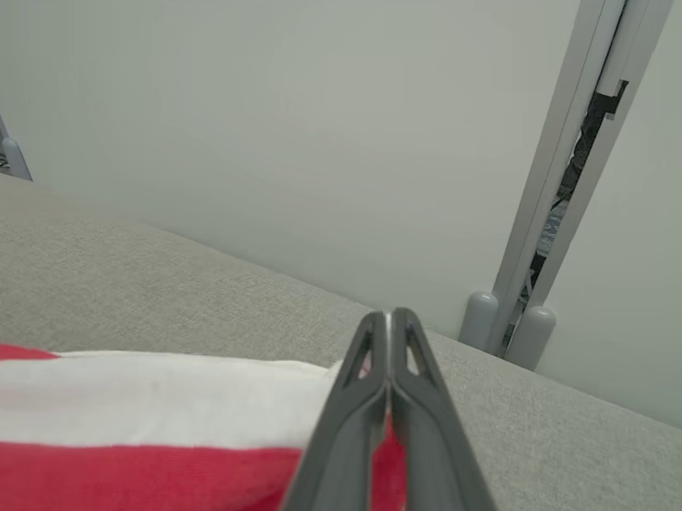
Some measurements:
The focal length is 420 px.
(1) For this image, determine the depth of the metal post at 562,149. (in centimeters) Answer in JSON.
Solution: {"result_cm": 40.6}
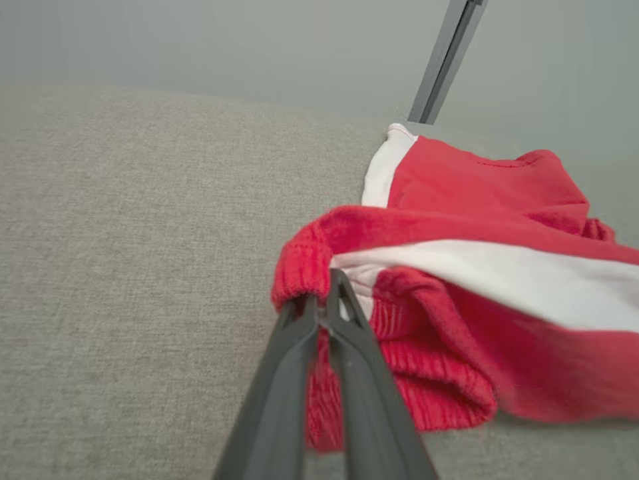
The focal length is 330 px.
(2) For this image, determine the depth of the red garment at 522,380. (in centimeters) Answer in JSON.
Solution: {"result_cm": 12.2}
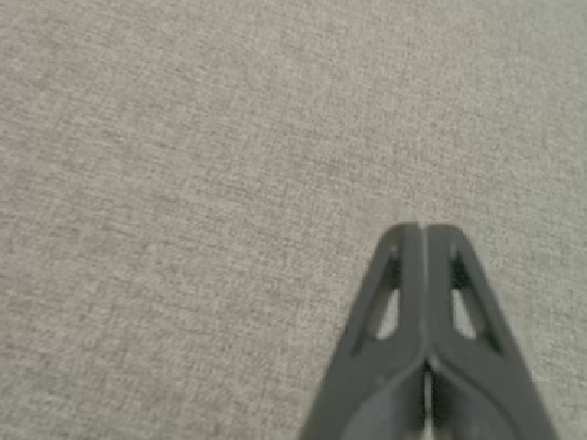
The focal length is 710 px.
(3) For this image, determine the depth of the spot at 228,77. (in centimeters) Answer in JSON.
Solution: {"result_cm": 20.9}
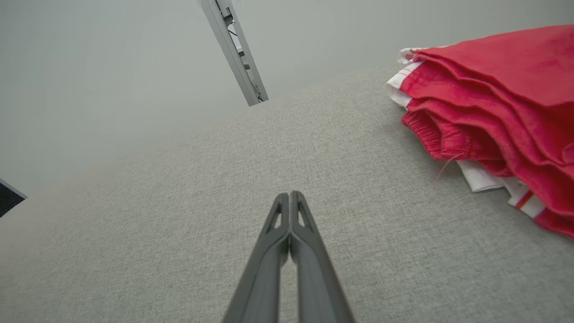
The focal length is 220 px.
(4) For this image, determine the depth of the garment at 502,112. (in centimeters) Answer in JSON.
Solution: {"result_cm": 11.6}
